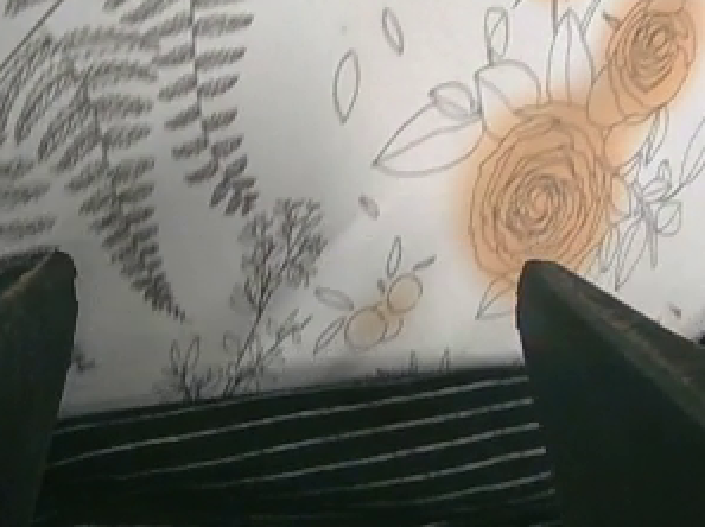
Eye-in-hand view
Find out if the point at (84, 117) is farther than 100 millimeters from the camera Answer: yes
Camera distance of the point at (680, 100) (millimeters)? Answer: around 213 millimeters
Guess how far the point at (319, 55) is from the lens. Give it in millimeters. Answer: around 162 millimeters
